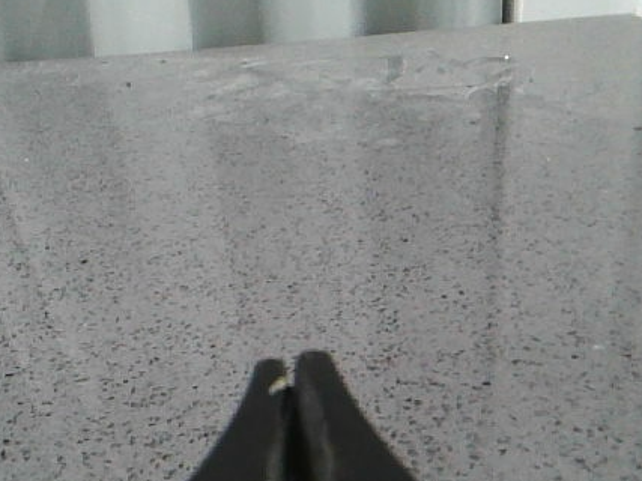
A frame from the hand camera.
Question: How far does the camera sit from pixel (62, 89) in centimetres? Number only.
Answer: 60.5

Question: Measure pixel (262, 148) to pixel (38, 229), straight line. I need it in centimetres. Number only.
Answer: 14.8

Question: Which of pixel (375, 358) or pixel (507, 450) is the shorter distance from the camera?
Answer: pixel (507, 450)

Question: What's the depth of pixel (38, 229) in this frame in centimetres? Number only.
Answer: 37.5

